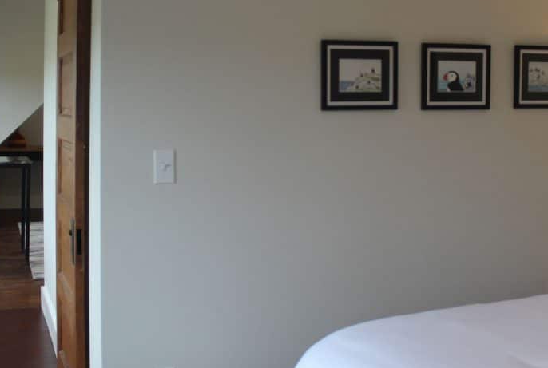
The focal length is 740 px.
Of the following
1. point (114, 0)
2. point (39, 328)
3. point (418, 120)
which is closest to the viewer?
point (114, 0)

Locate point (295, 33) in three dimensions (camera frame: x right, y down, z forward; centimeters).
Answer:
(8, -57, 279)

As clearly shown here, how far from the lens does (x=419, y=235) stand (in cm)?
304

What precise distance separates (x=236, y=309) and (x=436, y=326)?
954 millimetres

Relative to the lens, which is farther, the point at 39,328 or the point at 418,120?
the point at 39,328

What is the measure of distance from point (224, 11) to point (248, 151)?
1.69 ft

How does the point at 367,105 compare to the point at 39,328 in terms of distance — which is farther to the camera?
the point at 39,328

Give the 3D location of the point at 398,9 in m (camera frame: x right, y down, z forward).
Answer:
(0.49, -0.69, 2.93)

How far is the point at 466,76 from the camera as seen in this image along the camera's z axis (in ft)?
10.0

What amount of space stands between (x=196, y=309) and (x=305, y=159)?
0.70 meters

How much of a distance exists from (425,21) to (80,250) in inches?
63.6

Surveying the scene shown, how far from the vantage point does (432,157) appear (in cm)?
303

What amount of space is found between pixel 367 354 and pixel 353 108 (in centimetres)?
128

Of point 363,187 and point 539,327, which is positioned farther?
point 363,187

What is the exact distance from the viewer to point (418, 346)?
187 centimetres

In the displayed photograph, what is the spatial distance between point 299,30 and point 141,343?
129 centimetres

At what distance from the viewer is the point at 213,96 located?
2.70 m

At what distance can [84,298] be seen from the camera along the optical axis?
9.18 feet

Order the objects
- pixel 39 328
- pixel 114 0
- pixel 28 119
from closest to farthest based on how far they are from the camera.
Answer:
1. pixel 114 0
2. pixel 39 328
3. pixel 28 119

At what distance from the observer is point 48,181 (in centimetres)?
460

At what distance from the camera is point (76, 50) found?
2.70m

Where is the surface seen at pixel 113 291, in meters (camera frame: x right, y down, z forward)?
(-0.56, 0.38, 2.60)

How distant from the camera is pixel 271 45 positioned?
9.06 ft
